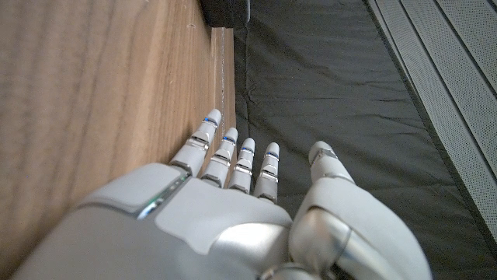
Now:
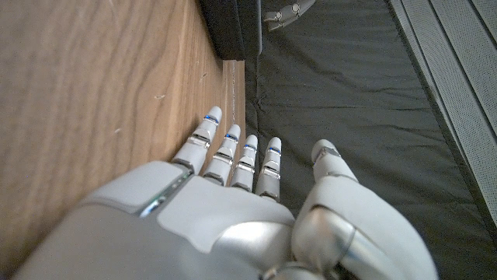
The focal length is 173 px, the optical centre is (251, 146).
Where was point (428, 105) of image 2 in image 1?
[408, 96]
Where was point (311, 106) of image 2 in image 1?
[300, 97]
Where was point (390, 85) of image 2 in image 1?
[374, 78]
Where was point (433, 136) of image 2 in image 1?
[414, 124]
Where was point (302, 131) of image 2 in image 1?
[292, 120]
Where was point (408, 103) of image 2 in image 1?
[390, 95]
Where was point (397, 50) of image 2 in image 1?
[378, 48]
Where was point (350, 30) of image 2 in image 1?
[335, 29]
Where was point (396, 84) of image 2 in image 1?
[378, 78]
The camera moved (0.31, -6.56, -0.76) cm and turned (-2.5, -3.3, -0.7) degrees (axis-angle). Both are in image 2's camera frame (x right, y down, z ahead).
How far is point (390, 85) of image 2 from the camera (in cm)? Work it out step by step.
Same point in image 1: (374, 78)
Lens distortion: small, but non-square pixels can throw off triangulation
Estimated depth ≈ 75.2 cm
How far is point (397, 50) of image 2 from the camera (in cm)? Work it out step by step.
Same point in image 1: (378, 48)
Lens distortion: small, but non-square pixels can throw off triangulation
Estimated depth ≈ 82.3 cm
